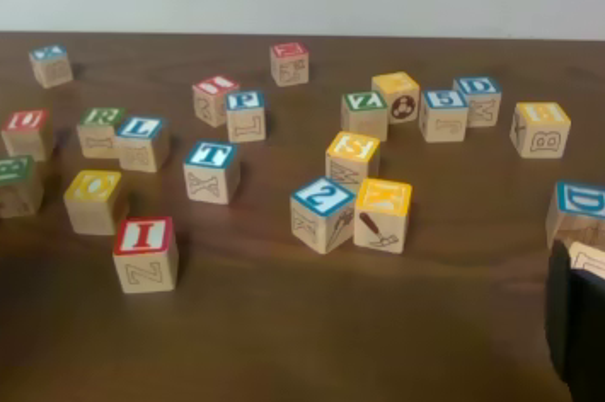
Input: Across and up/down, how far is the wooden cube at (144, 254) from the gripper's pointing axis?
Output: left: 0.067 m, down: 0.117 m
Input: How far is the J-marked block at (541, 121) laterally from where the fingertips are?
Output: right: 0.198 m
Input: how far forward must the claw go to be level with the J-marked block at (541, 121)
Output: 0.295 m
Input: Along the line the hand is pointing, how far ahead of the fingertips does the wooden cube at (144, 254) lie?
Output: 0.171 m
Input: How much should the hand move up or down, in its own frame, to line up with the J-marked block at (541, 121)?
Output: down: 0.092 m
